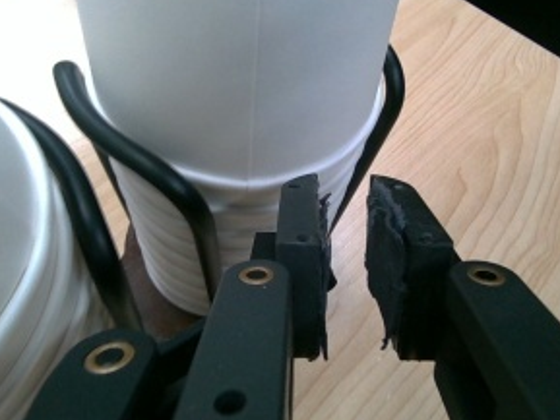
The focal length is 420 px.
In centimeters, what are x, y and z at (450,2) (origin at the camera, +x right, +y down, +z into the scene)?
(16.7, -20.4, 40.0)

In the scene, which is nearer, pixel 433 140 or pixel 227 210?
pixel 227 210

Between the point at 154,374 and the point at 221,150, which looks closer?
the point at 154,374

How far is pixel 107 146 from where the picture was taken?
10.5cm

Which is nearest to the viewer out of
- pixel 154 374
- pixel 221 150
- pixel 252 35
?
pixel 154 374

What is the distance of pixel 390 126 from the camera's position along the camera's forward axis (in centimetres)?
15.2

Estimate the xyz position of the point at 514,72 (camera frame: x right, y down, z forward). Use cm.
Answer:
(20.3, -11.9, 35.1)

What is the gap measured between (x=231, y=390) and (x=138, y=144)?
7.4 cm

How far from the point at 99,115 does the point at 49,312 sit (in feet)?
0.17

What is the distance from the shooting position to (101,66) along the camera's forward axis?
98mm

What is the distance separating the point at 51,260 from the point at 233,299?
3.9cm

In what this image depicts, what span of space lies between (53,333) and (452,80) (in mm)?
338

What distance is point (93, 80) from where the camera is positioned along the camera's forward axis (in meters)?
0.11

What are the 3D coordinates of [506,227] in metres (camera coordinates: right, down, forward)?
(0.146, 0.011, 0.263)

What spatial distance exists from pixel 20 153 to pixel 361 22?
0.07 meters

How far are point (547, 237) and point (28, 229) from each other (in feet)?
0.94

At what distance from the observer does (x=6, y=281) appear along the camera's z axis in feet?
0.24

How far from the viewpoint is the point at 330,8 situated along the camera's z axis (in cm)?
7.9

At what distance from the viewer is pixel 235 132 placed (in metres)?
0.10

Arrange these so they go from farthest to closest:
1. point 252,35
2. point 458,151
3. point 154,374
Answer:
point 458,151 > point 252,35 > point 154,374

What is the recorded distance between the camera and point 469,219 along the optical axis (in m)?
0.26

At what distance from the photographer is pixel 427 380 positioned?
0.21 metres

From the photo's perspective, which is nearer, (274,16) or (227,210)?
(274,16)
